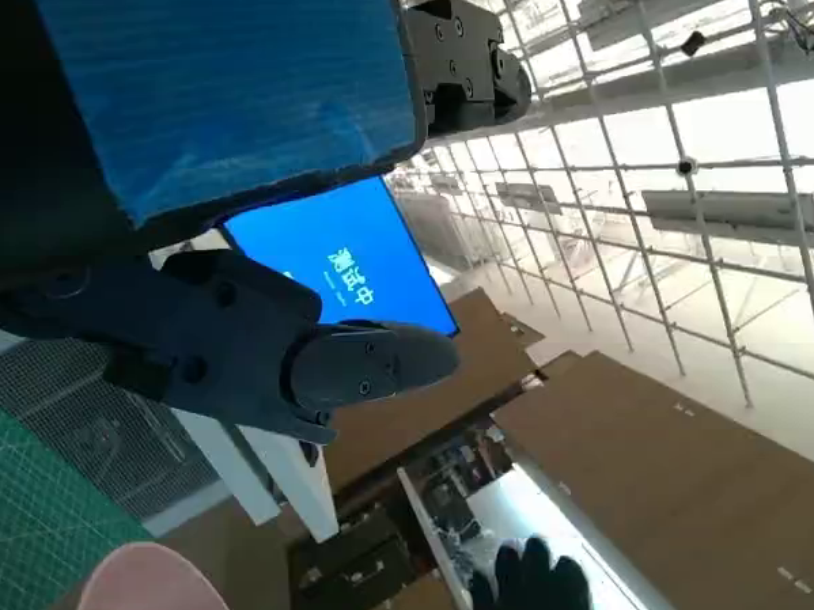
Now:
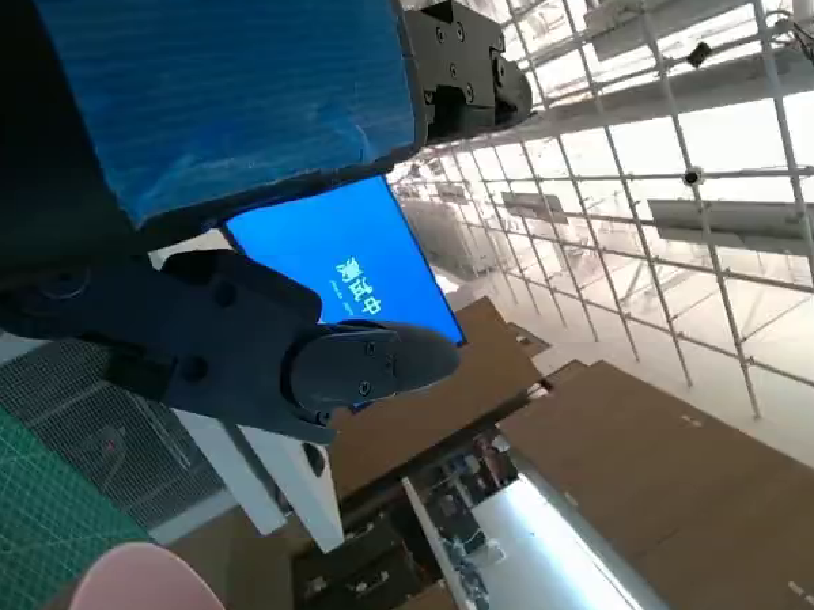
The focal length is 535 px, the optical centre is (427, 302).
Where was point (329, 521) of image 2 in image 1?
[324, 511]
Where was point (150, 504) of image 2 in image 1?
[144, 496]
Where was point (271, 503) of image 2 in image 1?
[265, 494]
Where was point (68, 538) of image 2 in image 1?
[56, 528]
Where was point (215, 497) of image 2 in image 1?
[209, 488]
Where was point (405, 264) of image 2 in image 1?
[398, 254]
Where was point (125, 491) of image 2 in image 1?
[119, 482]
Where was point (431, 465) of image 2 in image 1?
[426, 455]
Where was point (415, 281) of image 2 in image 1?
[410, 275]
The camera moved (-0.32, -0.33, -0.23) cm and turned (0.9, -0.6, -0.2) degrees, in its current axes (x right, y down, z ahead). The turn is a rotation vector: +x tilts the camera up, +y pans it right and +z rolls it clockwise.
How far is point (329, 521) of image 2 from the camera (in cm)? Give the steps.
Same point in image 1: (324, 511)
Lens distortion: small
Corrected for the turn = (324, 511) rotated by (-0.9, 0.6, 0.2) degrees = (328, 520)
Shift in x = 328 - 329 = -1 px, too small to triangulate
Estimated depth ≈ 112.2 cm
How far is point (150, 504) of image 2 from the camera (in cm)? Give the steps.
Same point in image 1: (144, 496)
Lens distortion: small
Corrected for the turn = (144, 496) rotated by (-0.9, 0.6, 0.2) degrees = (149, 503)
Shift in x = 149 - 150 = -1 px, too small to triangulate
Estimated depth ≈ 129.9 cm
